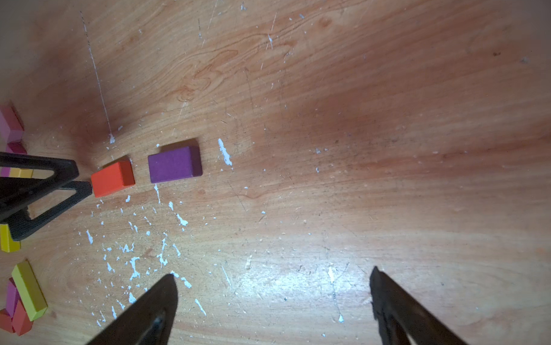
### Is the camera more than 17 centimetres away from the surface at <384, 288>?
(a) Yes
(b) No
(b) No

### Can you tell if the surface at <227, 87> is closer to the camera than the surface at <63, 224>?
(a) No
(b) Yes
(b) Yes

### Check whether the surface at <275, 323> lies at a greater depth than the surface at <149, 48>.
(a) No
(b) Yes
(a) No

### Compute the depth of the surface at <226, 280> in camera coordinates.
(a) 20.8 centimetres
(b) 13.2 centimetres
(a) 20.8 centimetres

